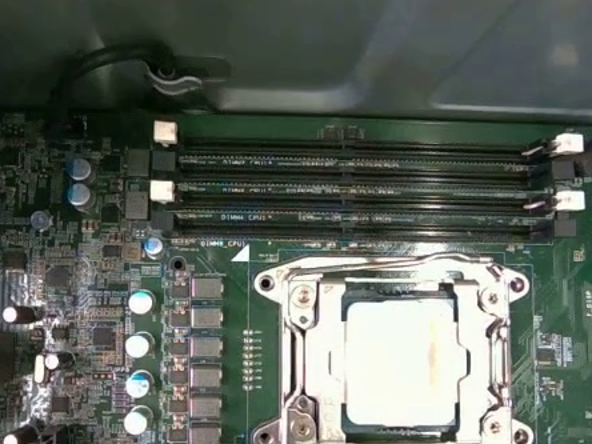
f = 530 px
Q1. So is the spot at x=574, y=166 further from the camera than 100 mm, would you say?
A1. yep

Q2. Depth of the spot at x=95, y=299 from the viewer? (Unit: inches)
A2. roughly 7.2 in

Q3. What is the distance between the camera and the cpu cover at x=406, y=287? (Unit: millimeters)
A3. roughly 192 mm

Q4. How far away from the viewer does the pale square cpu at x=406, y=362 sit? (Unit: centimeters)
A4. roughly 18.4 cm

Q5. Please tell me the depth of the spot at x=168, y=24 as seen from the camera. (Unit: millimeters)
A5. roughly 147 mm

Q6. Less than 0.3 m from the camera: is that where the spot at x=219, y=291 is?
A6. yep

